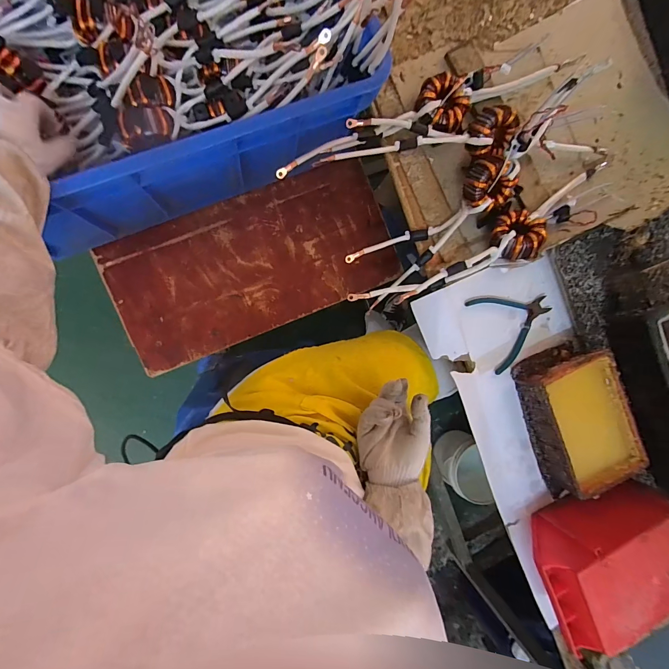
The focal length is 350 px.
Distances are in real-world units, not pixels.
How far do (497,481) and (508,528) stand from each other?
0.09 metres

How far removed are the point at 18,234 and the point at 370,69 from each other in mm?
461

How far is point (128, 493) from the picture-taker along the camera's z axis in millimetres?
189

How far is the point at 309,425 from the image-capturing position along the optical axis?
1.478ft

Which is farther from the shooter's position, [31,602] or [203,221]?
[203,221]

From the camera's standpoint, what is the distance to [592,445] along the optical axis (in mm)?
564

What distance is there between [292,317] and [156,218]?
0.920ft

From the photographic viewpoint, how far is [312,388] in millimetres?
501

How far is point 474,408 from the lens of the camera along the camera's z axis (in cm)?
54.4

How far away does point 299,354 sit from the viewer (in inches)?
21.46

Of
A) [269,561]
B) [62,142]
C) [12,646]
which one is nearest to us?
[12,646]

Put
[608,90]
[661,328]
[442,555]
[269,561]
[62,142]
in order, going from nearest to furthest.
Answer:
[269,561]
[62,142]
[661,328]
[608,90]
[442,555]

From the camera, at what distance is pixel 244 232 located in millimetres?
622

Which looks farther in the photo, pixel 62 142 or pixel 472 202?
pixel 472 202

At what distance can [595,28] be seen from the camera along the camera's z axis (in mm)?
614

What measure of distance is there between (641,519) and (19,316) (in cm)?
77.7

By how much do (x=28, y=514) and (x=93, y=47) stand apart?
62.8cm

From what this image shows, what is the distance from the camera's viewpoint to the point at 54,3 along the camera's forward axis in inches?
19.26

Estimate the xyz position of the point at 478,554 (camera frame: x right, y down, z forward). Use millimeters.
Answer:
(583, 889, 1398)

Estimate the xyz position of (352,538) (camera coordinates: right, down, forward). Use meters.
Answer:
(0.012, 0.142, 0.241)

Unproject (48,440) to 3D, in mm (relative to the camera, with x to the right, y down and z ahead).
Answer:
(-177, 66, 215)

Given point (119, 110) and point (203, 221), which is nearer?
point (119, 110)

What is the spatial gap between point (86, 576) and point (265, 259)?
21.51 inches
